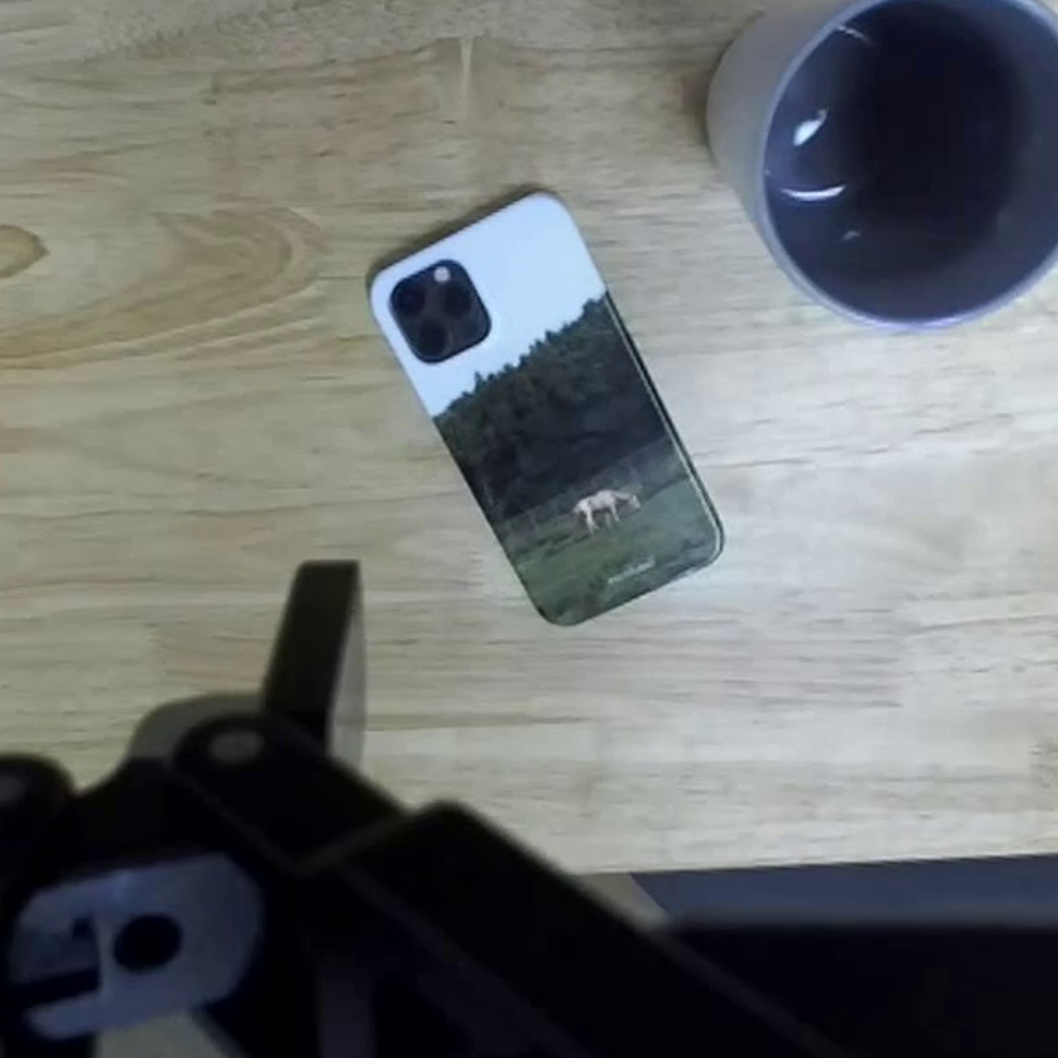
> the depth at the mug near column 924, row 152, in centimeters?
approx. 42.9 cm
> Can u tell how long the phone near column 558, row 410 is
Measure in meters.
approx. 0.153 m
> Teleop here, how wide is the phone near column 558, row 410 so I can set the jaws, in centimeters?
approx. 7.5 cm
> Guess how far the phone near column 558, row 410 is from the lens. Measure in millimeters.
approx. 471 mm
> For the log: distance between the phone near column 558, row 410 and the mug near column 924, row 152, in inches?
approx. 5.7 in
